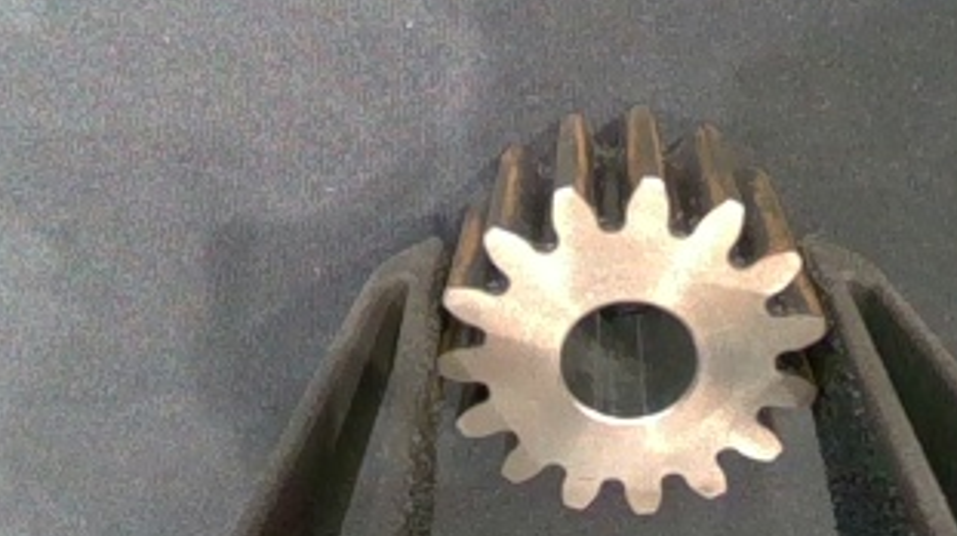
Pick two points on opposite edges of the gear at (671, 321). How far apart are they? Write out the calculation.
Physical size ≈ 3.8 cm
Endpoints: (452, 274), (797, 349)
Apparent size = √((797 - 452)² + (349 - 274)²) = 353 px
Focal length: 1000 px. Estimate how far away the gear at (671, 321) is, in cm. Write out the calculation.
Distance = focal length × physical size / apparent size = 1000 × 3.8 / 353 = 10.8 cm
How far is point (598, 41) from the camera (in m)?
0.118
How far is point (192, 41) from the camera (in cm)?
12.1
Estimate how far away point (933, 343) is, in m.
0.098
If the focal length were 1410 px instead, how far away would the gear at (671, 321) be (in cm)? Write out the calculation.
Distance = focal length × physical size / apparent size = 1410 × 3.8 / 353 = 15.2 cm
